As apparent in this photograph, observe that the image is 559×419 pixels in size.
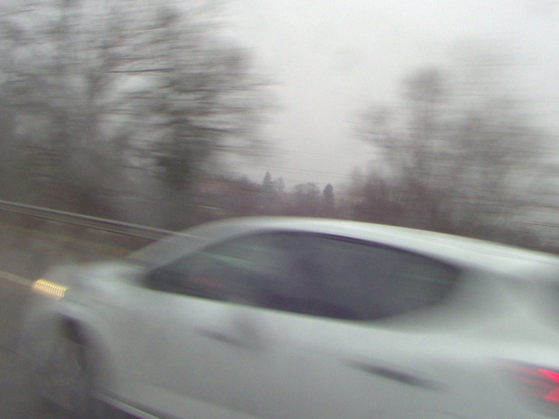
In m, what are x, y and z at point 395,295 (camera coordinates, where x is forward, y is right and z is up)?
(2.30, 0.52, -0.37)

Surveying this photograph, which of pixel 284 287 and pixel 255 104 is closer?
pixel 284 287

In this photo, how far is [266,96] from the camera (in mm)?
20622

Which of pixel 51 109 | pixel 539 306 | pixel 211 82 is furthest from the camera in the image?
pixel 51 109

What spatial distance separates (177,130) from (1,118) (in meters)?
7.80

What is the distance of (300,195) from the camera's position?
223 ft

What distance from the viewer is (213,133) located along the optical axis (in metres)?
21.3

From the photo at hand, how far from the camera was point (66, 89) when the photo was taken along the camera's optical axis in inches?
884

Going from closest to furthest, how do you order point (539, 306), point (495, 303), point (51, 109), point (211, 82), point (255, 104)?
point (539, 306), point (495, 303), point (211, 82), point (255, 104), point (51, 109)

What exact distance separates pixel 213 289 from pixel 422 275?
1516 millimetres

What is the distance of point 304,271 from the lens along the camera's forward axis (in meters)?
2.71

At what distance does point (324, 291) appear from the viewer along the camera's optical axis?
8.49 ft

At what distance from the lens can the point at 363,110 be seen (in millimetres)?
35509

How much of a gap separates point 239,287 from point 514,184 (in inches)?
1012

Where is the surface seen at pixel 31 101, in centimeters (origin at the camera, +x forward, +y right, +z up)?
(2164, -995, 419)

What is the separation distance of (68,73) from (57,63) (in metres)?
0.56

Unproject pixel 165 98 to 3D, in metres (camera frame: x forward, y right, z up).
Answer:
(15.94, -3.39, 3.20)

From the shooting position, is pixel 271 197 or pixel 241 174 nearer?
pixel 271 197

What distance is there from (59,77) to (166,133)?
659cm

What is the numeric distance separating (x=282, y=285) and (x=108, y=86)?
19359mm

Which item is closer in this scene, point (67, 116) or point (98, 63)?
point (98, 63)

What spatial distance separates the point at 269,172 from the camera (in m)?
20.6

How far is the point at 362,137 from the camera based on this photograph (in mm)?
35345
